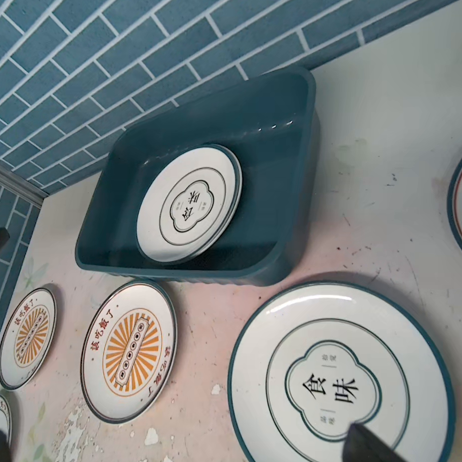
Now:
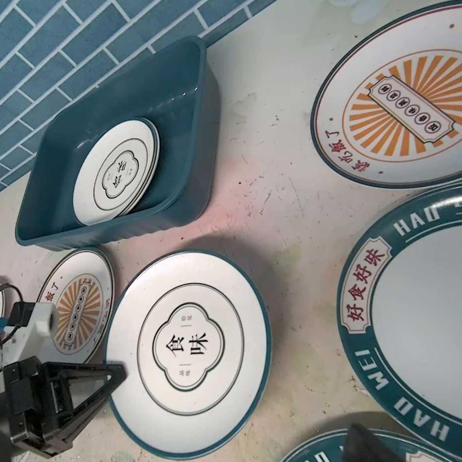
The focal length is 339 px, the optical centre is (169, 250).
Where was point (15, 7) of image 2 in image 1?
[100, 15]
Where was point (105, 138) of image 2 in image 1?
[179, 161]
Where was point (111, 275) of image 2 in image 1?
[173, 318]
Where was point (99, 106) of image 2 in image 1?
[174, 125]
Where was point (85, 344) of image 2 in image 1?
[139, 390]
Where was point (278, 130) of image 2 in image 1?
[396, 193]
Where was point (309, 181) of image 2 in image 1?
[437, 269]
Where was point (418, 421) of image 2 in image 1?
out of view
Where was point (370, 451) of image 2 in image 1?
on the gripper
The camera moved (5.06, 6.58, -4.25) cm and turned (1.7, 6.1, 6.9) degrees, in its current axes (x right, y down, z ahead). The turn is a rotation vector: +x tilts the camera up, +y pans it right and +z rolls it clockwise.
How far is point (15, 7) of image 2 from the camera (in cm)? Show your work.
Match in image 1: (100, 15)
Lens distortion: small, but non-square pixels can throw off triangulation
Depth ≈ 51.3 cm
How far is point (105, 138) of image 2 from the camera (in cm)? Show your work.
Match in image 1: (179, 161)
Lens distortion: small, but non-square pixels can throw off triangulation
Depth ≈ 56.4 cm
